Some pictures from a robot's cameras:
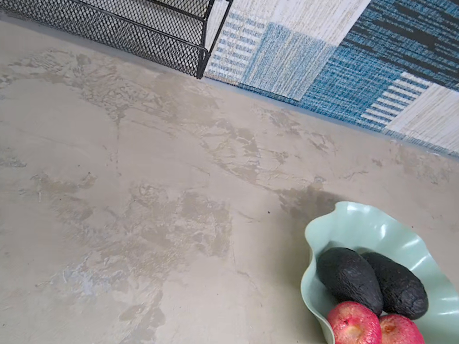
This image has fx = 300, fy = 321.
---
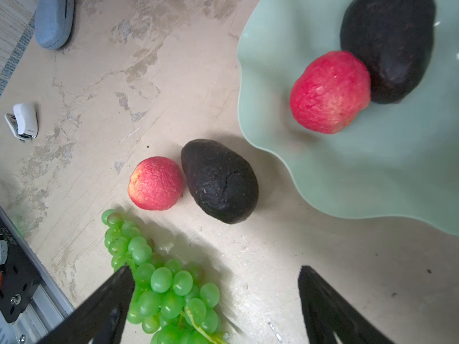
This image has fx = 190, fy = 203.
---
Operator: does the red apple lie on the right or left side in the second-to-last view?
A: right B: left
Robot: A
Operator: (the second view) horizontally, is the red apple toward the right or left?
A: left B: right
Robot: B
